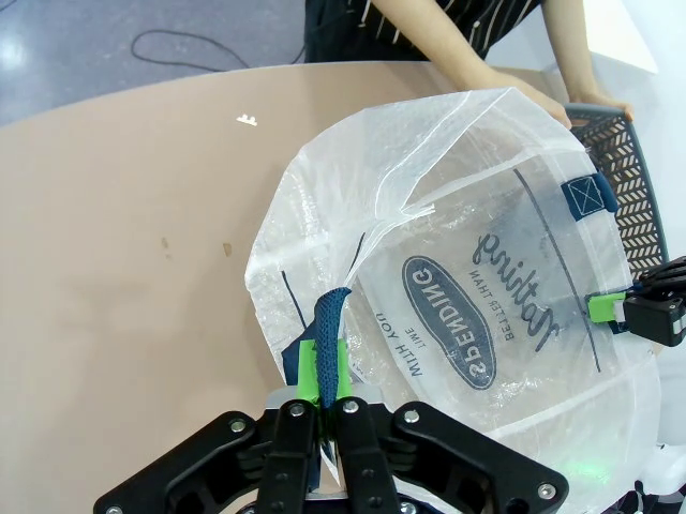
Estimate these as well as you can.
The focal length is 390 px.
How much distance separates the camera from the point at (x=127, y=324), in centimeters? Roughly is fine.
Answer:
Roughly 31 cm
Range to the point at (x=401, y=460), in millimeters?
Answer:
Roughly 104 mm
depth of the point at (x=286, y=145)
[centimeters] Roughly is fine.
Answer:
Roughly 38 cm
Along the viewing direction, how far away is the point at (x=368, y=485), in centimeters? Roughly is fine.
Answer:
Roughly 8 cm
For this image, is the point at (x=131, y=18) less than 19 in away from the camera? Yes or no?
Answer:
No
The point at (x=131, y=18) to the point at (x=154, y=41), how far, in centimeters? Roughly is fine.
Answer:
Roughly 19 cm
